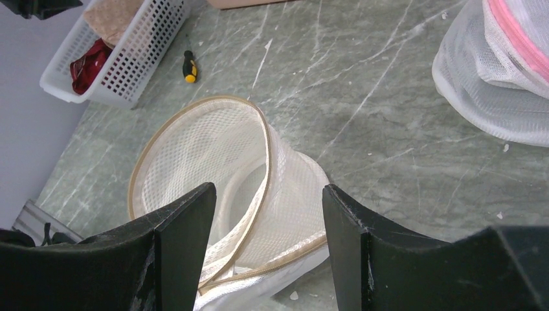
Operator: tcp to the laundry bag @ <216, 145> along the approach axis, how far
Robot: 126 mm forward.
Operator: Must the end effector translate rightward to align with the laundry bag @ <216, 145>?
Robot: no
